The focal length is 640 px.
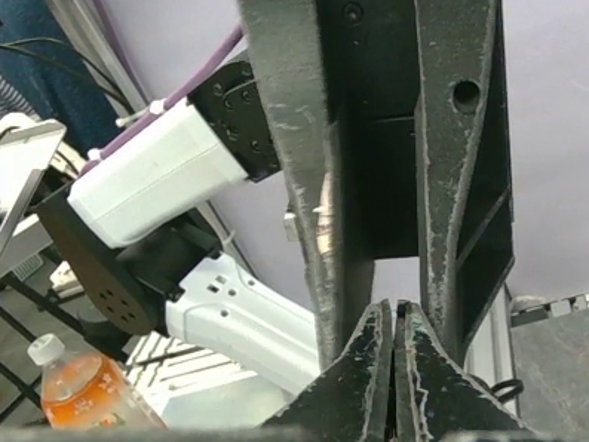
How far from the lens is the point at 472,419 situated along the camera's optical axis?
0.078 metres

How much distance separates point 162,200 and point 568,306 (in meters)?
0.482

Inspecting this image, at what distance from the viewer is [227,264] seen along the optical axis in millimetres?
508

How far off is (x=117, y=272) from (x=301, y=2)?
13.33 inches

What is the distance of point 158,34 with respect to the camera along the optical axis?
0.686m

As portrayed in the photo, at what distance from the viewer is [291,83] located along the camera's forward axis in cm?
17.4

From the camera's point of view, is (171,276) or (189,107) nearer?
(189,107)

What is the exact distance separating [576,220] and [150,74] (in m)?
0.491

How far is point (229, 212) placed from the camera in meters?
0.782

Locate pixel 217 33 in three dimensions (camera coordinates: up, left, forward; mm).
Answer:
(187, 73, 670)

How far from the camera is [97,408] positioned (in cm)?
69.0

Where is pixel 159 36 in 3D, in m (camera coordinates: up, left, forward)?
(0.187, 0.132, 0.687)

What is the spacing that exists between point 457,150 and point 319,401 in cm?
9.3

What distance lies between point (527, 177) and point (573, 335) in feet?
0.587

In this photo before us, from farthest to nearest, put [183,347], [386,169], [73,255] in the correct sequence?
1. [183,347]
2. [73,255]
3. [386,169]

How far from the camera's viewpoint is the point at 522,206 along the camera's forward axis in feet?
2.284

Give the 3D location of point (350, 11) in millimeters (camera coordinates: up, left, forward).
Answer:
(59, -17, 184)

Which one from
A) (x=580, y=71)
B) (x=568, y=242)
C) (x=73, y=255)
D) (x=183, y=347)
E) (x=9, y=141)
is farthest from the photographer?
(x=183, y=347)

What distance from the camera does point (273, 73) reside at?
0.576 feet

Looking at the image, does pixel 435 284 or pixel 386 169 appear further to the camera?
pixel 386 169

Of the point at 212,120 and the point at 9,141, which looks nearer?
the point at 212,120

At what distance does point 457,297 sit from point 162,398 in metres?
0.794

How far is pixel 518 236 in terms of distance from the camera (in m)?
0.717
